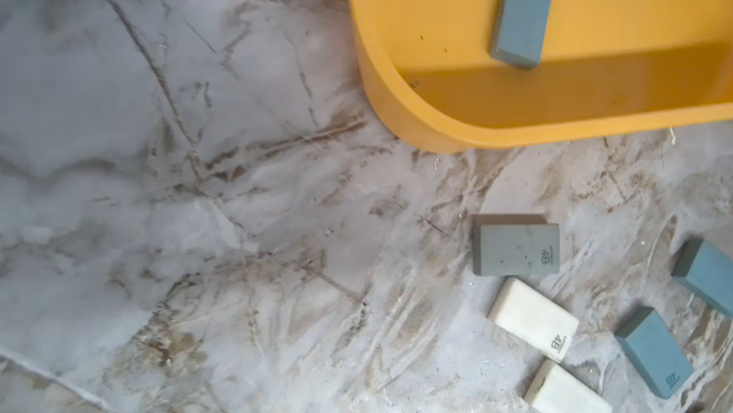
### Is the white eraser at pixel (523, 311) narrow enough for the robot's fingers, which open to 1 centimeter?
nope

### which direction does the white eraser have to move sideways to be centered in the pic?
left

